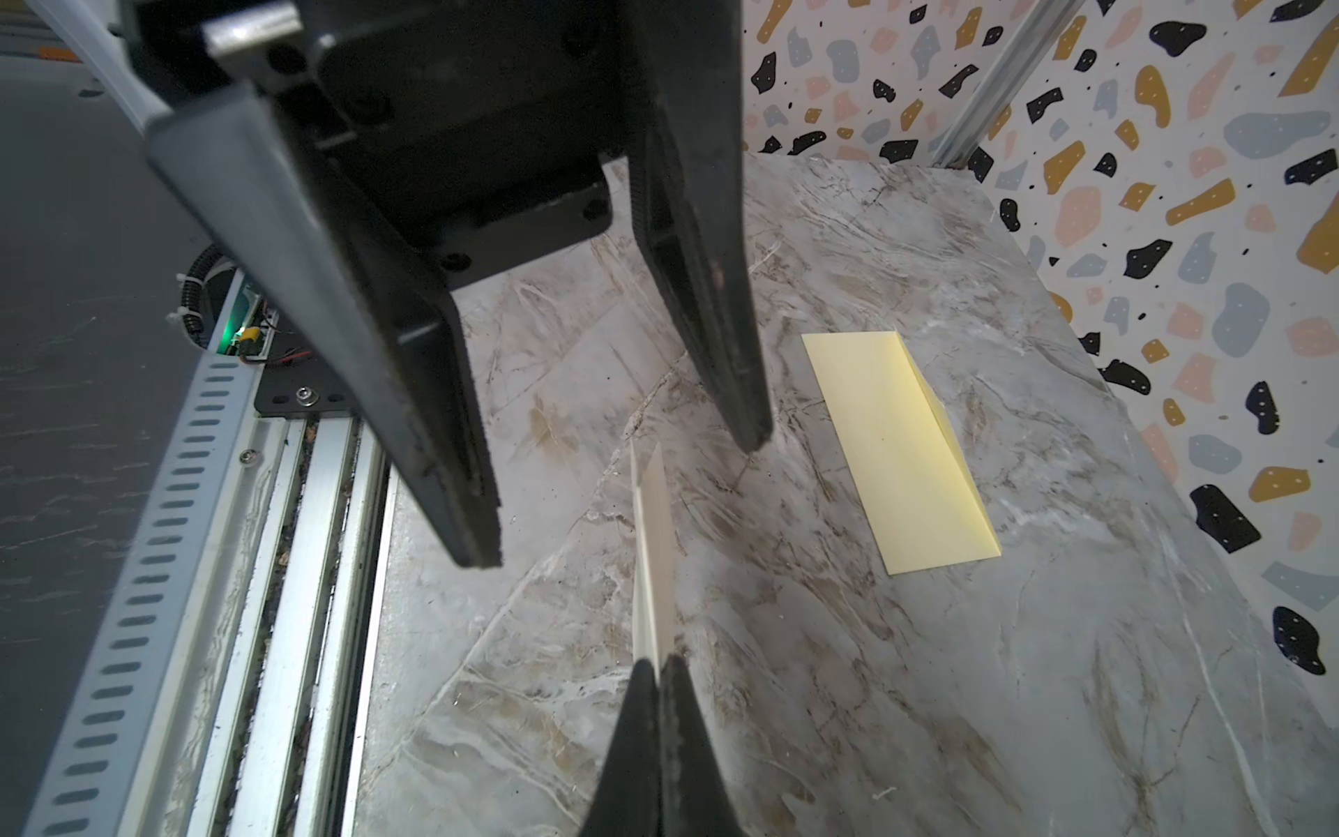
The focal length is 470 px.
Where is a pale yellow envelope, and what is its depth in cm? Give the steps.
Pixel: (927, 515)
Endpoints: (858, 333), (946, 564)
Size in pixels = sqrt((946 - 858)^2 + (564 - 333)^2) = 247 px
Actual size: about 21.7 cm
Distance from the camera = focal length * actual size / size in pixels = 470 * 21.7 / 247 = 41.3 cm
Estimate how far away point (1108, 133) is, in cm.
53.0
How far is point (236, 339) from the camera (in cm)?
36.6
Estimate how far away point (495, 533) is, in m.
0.091
